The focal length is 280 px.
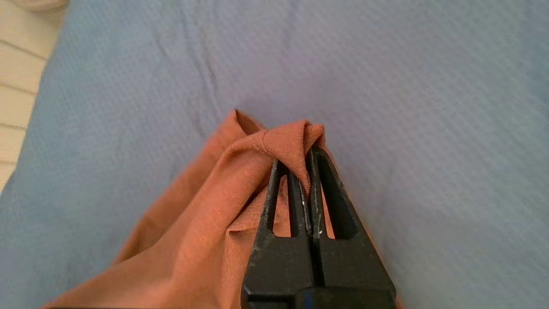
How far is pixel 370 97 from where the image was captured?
0.212m

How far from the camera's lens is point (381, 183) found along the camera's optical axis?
0.677ft

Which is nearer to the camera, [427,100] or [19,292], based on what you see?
[427,100]

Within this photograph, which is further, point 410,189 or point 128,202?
point 128,202

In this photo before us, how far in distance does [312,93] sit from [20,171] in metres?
0.353

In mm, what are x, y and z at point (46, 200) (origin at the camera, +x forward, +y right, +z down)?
(300, -252, 49)

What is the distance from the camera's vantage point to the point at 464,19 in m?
0.200

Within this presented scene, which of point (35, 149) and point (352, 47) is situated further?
point (35, 149)

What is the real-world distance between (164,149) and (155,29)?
0.416 feet

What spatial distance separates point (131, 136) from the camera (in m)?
0.276

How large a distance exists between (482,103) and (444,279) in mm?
129

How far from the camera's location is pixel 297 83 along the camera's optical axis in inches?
9.06

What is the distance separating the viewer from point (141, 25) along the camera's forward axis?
0.289 metres

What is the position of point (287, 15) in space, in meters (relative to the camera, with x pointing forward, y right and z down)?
(0.239, 0.010, -0.122)

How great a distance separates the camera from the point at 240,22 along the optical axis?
0.252 meters

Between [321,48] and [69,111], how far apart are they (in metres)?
0.283

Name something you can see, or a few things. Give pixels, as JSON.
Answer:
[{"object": "folded leg hem", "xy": [279, 139]}]

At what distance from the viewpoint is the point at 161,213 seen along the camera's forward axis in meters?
0.234
